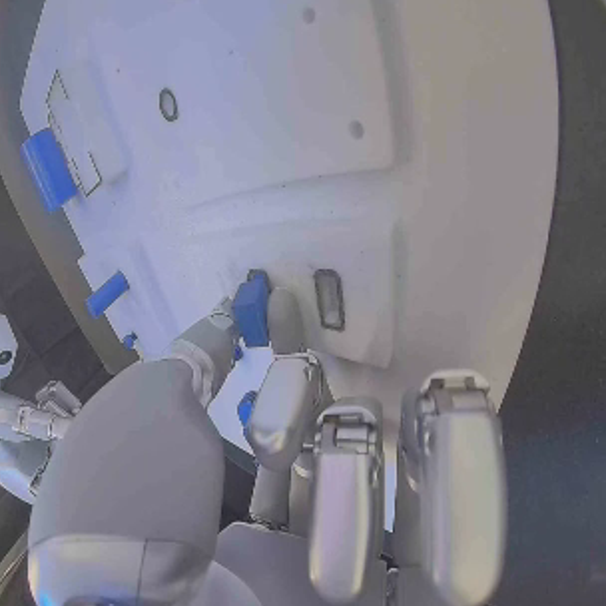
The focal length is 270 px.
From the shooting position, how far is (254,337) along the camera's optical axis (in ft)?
0.393

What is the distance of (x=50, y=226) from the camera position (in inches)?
11.63

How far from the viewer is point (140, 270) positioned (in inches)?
7.35

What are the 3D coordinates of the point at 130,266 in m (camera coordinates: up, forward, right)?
(0.029, 0.185, -0.134)

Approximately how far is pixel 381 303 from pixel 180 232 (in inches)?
4.75

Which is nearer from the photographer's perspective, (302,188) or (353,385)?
(302,188)

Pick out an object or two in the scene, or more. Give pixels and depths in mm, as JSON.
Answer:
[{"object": "small blue peg", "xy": [248, 307], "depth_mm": 114}]

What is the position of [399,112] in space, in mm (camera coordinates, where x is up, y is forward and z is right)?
(48, 78, 31)

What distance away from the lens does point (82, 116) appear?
0.383 ft

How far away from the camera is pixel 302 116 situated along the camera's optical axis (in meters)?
0.086

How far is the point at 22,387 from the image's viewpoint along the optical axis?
600 millimetres

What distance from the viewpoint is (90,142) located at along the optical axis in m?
0.124

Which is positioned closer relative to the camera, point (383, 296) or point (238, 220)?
point (383, 296)

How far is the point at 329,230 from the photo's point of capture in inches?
4.05

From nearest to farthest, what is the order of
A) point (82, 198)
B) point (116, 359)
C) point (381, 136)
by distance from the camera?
point (381, 136) → point (82, 198) → point (116, 359)

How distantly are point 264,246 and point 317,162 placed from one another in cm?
4.3

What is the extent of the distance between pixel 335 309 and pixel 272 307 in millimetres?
28

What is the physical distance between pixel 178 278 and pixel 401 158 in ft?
0.505
